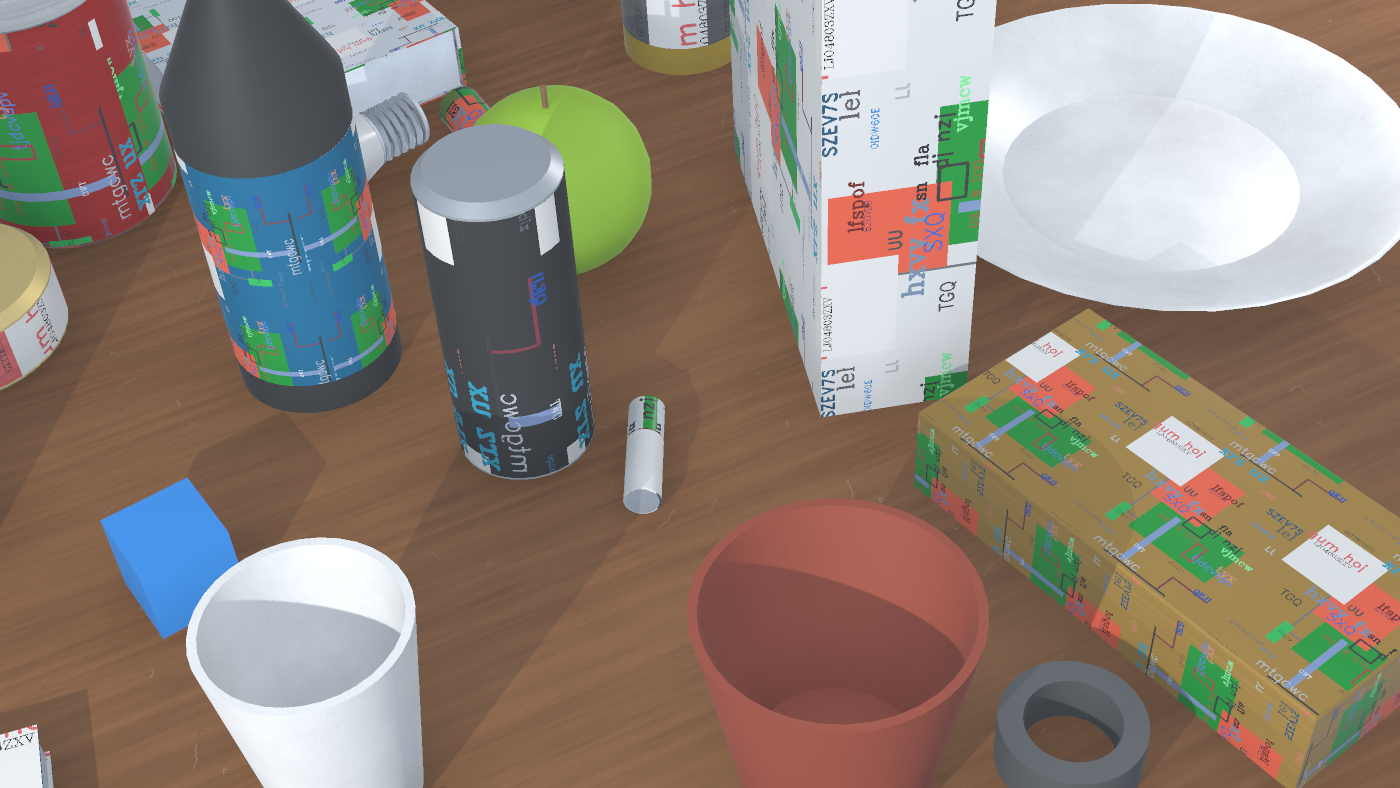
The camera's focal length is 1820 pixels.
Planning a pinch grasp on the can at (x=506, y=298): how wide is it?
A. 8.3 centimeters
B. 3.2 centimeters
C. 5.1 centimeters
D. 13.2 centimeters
C.
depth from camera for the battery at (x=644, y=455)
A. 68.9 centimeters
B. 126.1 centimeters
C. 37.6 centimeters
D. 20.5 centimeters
A.
